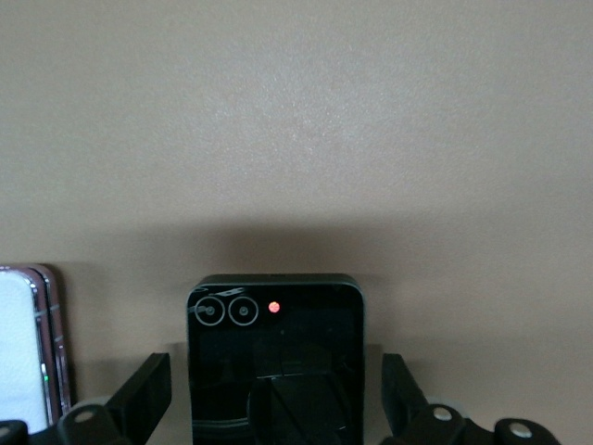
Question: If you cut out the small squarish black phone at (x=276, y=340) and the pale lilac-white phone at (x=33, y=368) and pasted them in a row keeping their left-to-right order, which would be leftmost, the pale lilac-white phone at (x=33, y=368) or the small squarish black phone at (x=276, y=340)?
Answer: The pale lilac-white phone

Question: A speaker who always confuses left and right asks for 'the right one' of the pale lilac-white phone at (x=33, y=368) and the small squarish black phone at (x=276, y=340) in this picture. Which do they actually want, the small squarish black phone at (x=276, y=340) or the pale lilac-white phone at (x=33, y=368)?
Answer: The pale lilac-white phone

